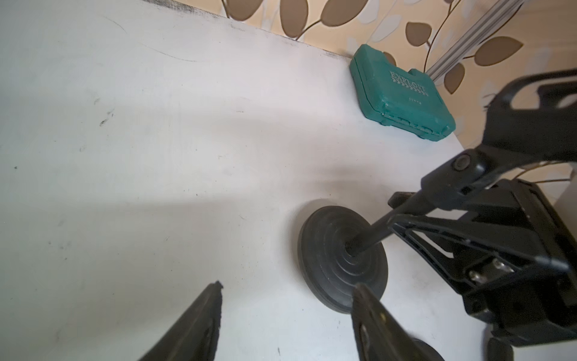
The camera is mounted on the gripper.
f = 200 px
What distance is the pole at (x=371, y=234) from the camera at, in cm? Tell me briefly.
I'd estimate 19.8 cm.
What depth does the camera see the point at (x=494, y=209) at, in cm? Tell me briefly.
Close to 15.7 cm.
The point at (x=386, y=33) — depth, in cm? Tell me briefly.
Approximately 54.2 cm.
Give me the range from the camera to the point at (x=61, y=316). Answer in cm. Tell me briefly.
Depth: 15.1 cm.
How far is the point at (x=496, y=122) from me, looking through this camera, in cm? Tell me briefly.
Approximately 13.1 cm.
At what distance from the camera does the point at (x=133, y=247) appear, in cm? Tell me briefly.
The depth is 18.6 cm.
Give the depth of the point at (x=172, y=312) relative to the camera. Answer in cm. Tell me briefly.
17.6 cm or so.
